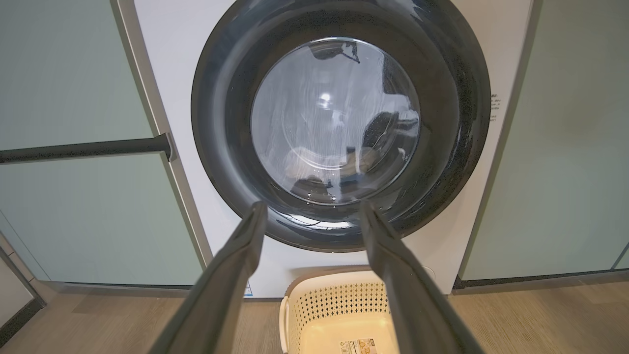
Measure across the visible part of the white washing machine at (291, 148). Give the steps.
Physical span ≈ 59.6 cm
Edges: (177, 148), (495, 148)
Apparent span = 495 - 177 = 318 px
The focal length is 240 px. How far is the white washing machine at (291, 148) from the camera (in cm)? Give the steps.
Distance from the camera = focal length · physical span / apparent span = 240 · 59.6 / 318 = 45.0 cm
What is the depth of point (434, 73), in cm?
35.0
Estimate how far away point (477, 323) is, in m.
0.581
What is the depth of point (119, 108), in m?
0.425
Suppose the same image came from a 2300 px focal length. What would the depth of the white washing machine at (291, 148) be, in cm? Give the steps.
Distance from the camera = focal length · physical span / apparent span = 2300 · 59.6 / 318 = 431.1 cm
